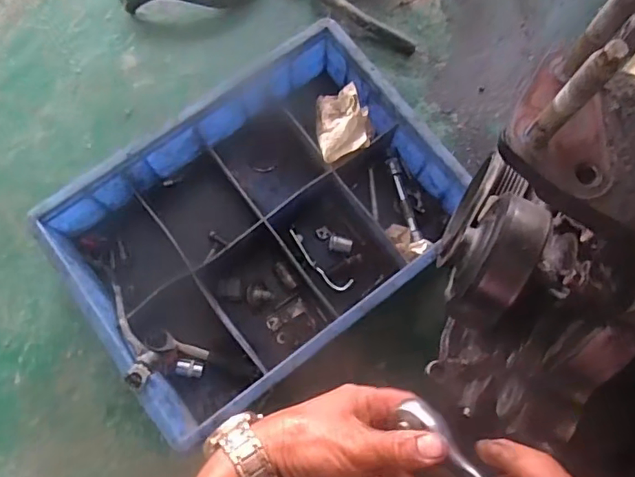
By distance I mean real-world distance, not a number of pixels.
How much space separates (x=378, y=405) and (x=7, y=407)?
0.512m

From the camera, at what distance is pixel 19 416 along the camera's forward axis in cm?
64.2

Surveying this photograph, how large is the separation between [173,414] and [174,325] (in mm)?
116

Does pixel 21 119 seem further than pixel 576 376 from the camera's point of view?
Yes

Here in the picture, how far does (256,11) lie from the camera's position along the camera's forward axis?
2.551 feet

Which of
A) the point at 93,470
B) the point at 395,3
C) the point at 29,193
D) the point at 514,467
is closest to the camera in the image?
the point at 514,467

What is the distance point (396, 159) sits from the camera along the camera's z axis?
0.694m

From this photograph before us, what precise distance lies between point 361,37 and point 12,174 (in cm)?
51.1

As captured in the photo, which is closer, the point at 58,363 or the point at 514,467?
the point at 514,467

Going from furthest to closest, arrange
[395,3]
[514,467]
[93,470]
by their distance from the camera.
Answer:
1. [395,3]
2. [93,470]
3. [514,467]

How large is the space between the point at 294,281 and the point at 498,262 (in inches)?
14.82

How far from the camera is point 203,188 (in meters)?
0.721

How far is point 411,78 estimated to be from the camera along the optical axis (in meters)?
0.757

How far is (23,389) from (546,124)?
66.7 cm

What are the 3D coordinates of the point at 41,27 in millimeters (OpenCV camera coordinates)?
(-393, -301, 765)

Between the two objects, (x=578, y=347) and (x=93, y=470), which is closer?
(x=578, y=347)

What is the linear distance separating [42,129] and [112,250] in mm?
205

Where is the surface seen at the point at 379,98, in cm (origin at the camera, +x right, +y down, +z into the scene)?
(7.6, -17.2, 66.0)

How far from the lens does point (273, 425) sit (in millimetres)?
327

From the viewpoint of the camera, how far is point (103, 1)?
30.32 inches

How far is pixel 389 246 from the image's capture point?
63.3 cm

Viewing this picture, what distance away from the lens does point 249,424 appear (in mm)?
331

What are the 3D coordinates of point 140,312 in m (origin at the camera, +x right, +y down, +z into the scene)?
(-0.209, 0.087, 0.628)
